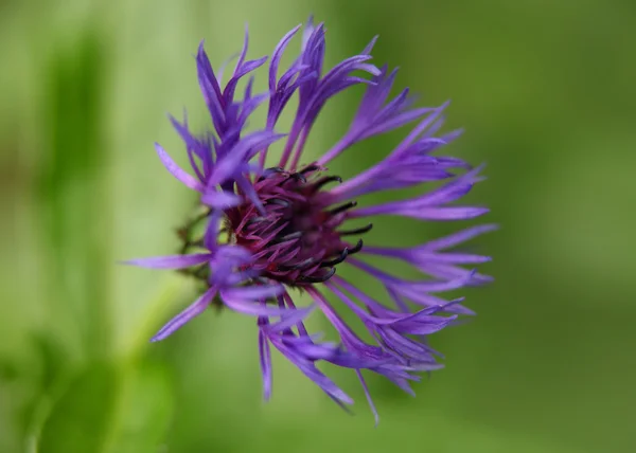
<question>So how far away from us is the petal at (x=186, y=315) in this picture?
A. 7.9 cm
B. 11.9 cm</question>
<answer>B.</answer>
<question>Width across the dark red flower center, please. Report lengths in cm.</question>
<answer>1.6 cm</answer>
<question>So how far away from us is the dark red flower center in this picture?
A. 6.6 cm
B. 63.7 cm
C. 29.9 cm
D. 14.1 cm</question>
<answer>D.</answer>
